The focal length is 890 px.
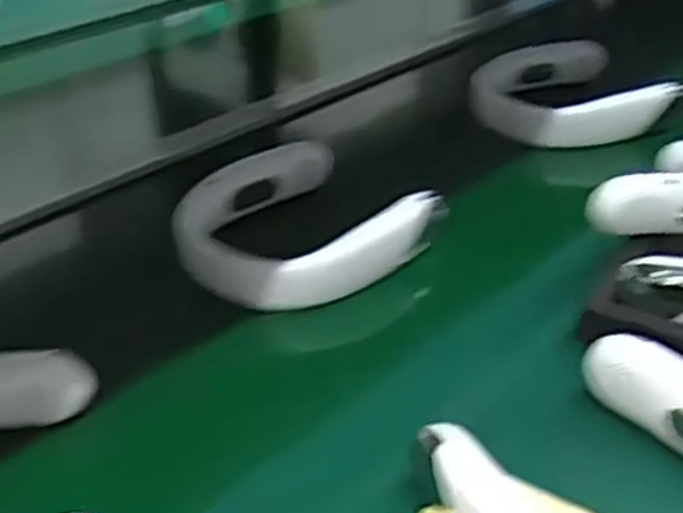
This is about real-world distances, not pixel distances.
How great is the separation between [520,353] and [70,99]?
1350 mm

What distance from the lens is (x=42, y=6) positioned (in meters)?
1.394

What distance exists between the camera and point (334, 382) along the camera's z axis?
59.1 cm

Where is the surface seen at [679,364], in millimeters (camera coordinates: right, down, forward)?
(212, 68, 560)

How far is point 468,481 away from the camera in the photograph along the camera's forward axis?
489 mm

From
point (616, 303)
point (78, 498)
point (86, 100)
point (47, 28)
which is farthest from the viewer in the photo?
point (86, 100)

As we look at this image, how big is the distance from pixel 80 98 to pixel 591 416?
141.6 cm

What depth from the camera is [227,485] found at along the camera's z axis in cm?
54.8

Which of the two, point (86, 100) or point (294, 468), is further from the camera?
point (86, 100)

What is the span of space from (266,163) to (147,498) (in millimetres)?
395

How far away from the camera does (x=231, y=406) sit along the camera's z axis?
0.573 metres

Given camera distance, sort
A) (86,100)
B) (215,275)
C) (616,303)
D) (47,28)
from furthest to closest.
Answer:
(86,100) → (47,28) → (215,275) → (616,303)

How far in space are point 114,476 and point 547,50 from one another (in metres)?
0.788

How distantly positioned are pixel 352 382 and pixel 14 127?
1.376 metres

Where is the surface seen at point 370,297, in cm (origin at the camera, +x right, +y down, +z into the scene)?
(2.5, 3.6, 76.8)

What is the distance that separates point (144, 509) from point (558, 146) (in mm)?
637

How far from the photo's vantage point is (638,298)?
2.154 feet

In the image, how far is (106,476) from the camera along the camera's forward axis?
1.810 feet

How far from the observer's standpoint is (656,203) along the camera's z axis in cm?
69.1

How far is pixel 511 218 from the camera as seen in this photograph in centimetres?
97.3

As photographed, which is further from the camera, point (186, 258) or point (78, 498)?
point (186, 258)

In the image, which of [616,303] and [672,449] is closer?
[672,449]

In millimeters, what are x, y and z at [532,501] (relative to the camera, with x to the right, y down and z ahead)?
(111, 143, 515)
